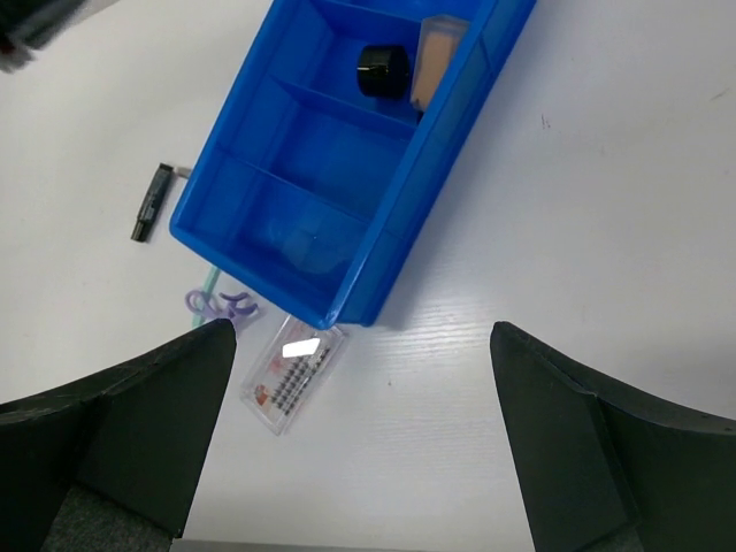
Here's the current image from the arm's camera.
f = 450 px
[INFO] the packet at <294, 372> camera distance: 43.3 cm.
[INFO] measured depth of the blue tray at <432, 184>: 38.6 cm.
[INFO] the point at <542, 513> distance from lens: 10.2 cm.
